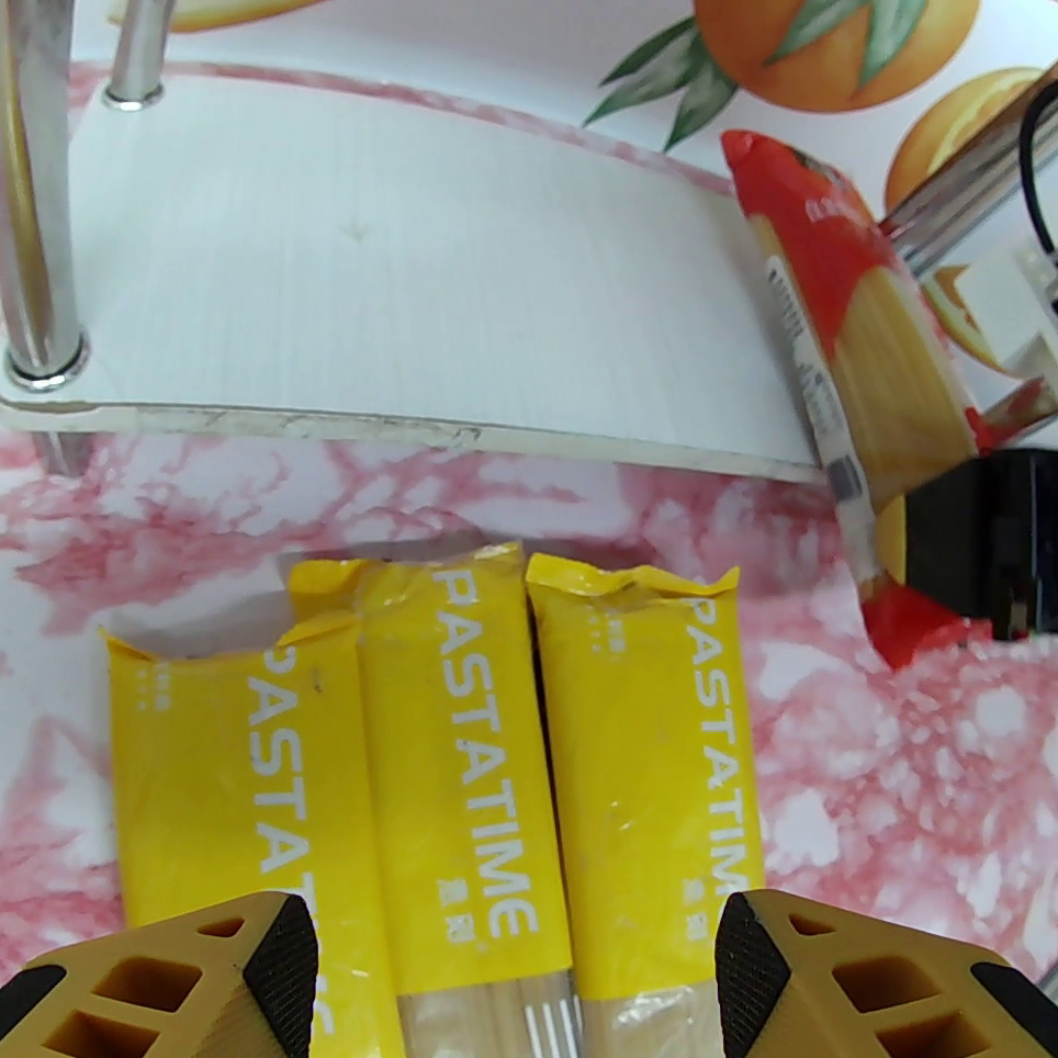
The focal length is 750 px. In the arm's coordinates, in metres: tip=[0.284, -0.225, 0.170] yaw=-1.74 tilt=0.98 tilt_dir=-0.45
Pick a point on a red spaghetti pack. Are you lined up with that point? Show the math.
Red spaghetti pack: at (854, 361)
Going straight down, the gripper lands at: (292, 896)
Gap right in the picture ≈ 0.213 m
Gap up in the picture ≈ 0.222 m
Picture right, in the arm's axes = (cos(yaw), sin(yaw)) = (cos(-1.74), sin(-1.74)) = (-0.168, -0.986)
Picture up, in the arm's axes = (-sin(yaw), cos(yaw)) = (0.986, -0.168)
Move = gap right · picture right + gap up · picture up = 0.213 · (-0.168, -0.986) + 0.222 · (0.986, -0.168) = (0.183, -0.247) m
New position = tip + move = (0.284, -0.225) + (0.183, -0.247) = (0.467, -0.472) m
Length of the move = √(0.183² + (-0.247)²) = 0.307 m
Lined up (within 0.02 m)? 0.307 ≥ 0.02, so no
